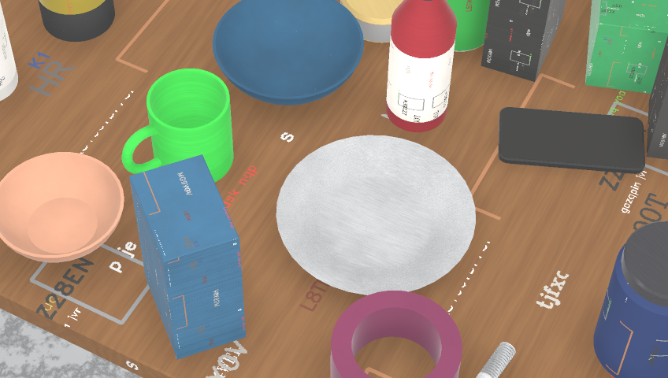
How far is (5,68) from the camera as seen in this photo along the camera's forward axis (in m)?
1.395

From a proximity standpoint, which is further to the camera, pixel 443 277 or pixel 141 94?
pixel 141 94

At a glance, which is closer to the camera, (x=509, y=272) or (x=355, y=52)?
(x=509, y=272)

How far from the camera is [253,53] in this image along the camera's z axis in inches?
57.23

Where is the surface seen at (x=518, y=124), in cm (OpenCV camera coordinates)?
(18.2, -6.4, 139.8)

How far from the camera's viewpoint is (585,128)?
54.95 inches

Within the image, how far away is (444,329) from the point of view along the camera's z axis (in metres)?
1.205

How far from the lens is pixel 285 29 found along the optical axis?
1.468 metres

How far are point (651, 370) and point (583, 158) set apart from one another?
254 millimetres

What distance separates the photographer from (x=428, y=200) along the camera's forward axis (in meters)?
1.342

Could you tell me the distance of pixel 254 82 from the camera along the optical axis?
1.431 metres

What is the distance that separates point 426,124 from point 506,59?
0.378ft

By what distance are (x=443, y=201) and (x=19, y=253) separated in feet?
1.293

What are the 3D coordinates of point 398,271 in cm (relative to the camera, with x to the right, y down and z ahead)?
(5.9, 7.5, 128.9)

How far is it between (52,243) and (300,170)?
24.1cm

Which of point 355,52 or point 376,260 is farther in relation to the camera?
point 355,52

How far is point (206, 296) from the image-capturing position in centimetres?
118.0
